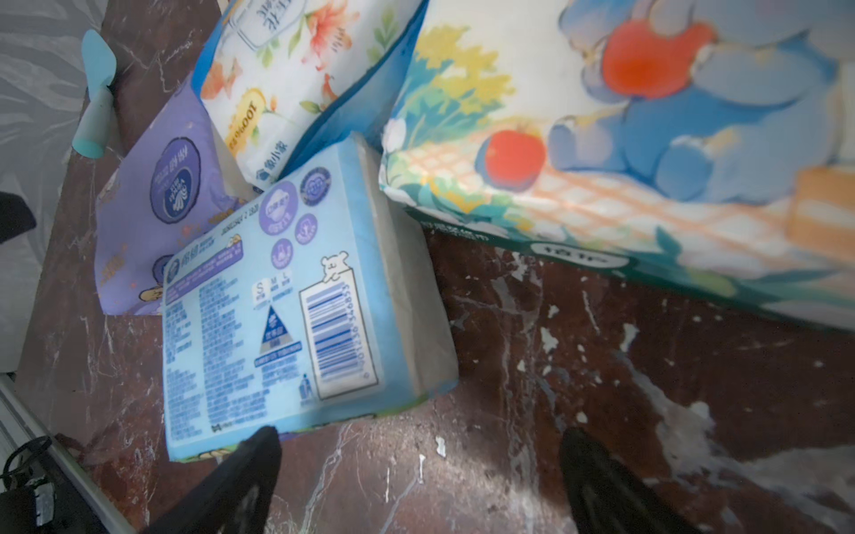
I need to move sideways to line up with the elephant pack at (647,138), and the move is 2.1 in to the right.
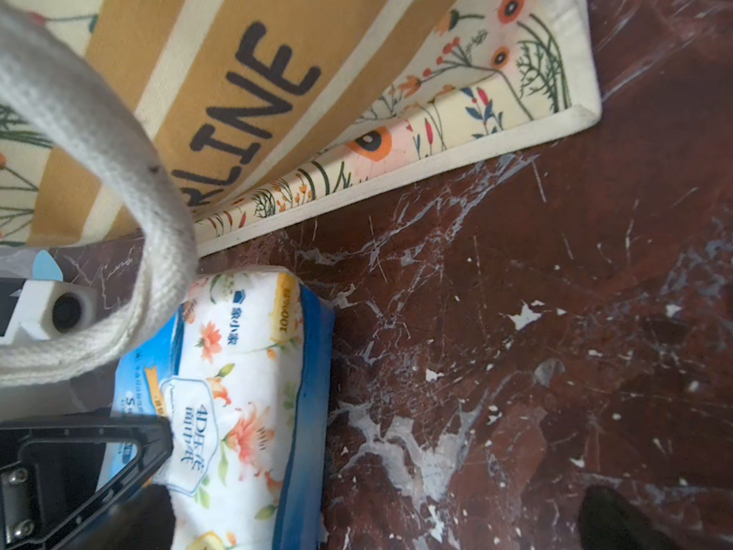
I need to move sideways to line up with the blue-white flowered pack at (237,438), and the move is 2.2 in to the left.
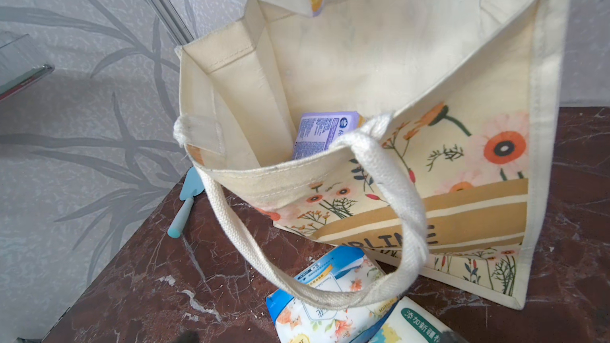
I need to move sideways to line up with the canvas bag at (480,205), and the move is 5.1 in to the right.
